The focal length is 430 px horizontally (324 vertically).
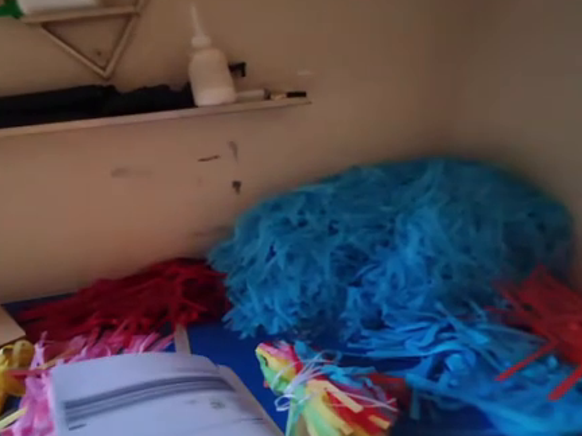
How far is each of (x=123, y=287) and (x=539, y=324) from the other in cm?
66.3

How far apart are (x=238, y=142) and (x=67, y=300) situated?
1.581ft

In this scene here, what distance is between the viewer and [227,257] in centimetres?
75.1

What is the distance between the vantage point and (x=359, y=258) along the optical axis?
660 mm

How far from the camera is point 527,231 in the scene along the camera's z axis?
0.664 m

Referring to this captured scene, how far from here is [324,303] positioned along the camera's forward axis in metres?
0.649

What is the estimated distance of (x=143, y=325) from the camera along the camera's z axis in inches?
25.58

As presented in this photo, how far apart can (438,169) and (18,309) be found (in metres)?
0.793

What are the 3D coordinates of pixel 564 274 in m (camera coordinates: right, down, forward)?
(0.406, 0.118, 0.668)

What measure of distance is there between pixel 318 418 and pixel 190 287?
1.264ft

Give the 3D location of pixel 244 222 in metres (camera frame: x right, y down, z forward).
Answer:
(-0.080, 0.014, 0.707)

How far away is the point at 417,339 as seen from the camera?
1.889 ft

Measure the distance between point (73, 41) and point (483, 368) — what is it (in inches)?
31.13

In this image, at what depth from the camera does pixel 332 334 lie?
627 millimetres

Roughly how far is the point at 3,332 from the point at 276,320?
0.445 m

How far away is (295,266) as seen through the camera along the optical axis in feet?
2.159

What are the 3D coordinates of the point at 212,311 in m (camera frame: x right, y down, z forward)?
(-0.134, 0.213, 0.687)

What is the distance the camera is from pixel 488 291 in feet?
2.010
